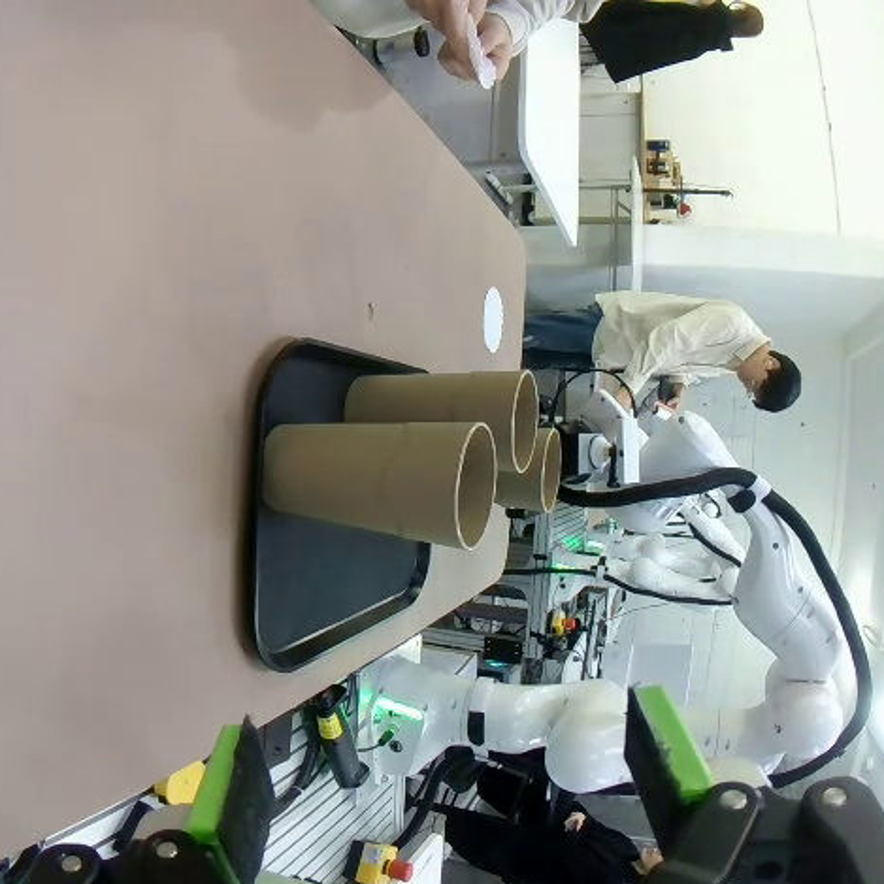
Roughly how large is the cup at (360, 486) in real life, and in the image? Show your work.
Actual span ≈ 16.9 cm
Edges: (262, 486), (494, 486)
Span in the image = 494 − 262 = 232 px
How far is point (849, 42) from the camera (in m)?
3.255
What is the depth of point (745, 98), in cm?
352.8
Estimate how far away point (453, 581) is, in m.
0.928
